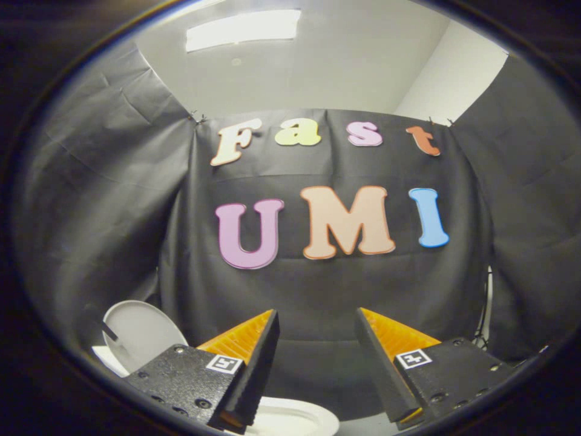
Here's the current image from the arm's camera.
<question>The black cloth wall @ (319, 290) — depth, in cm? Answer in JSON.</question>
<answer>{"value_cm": 58.0}</answer>
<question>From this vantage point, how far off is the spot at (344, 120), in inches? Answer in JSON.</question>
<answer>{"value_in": 37.5}</answer>
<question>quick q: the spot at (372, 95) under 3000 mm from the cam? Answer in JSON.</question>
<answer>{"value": true}</answer>
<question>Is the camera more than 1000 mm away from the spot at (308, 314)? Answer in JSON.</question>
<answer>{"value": false}</answer>
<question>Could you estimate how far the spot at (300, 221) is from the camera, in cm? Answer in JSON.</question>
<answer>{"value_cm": 70.7}</answer>
